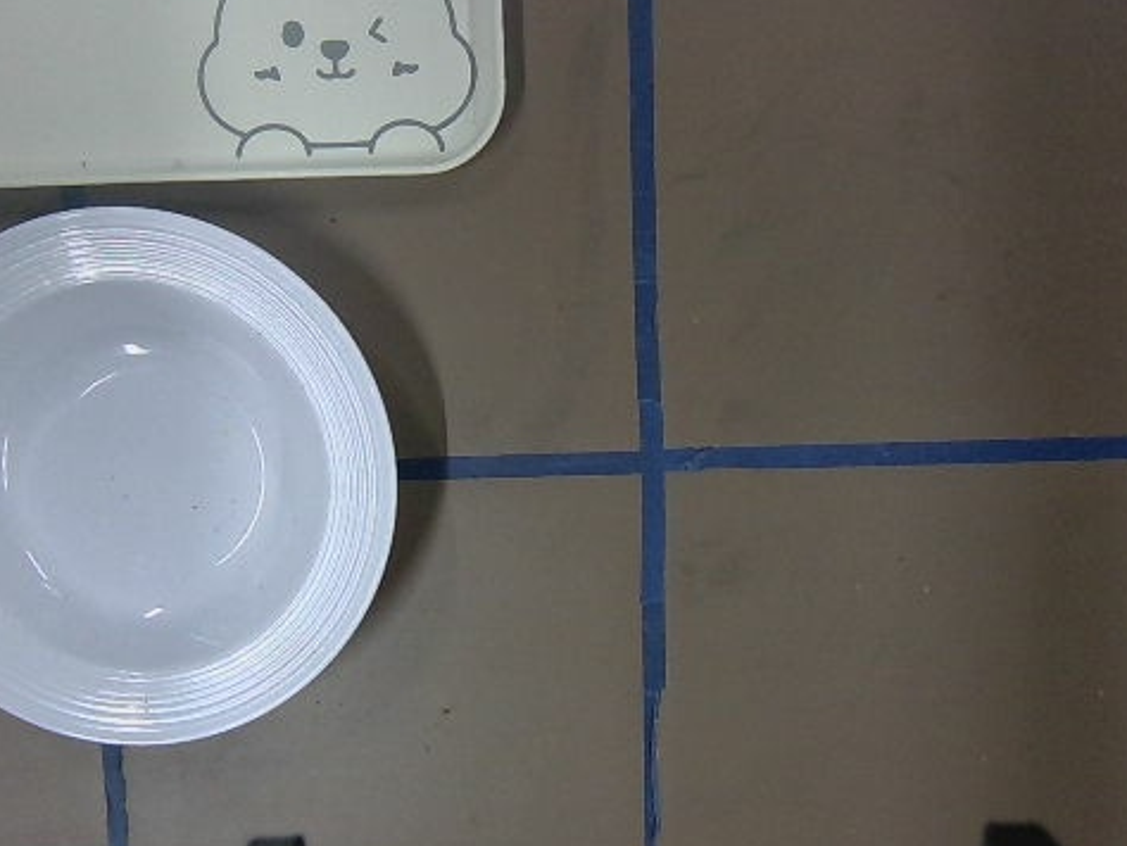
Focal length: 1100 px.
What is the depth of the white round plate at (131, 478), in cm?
45.7
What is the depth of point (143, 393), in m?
0.473
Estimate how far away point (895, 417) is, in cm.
47.1
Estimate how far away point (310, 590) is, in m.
0.462
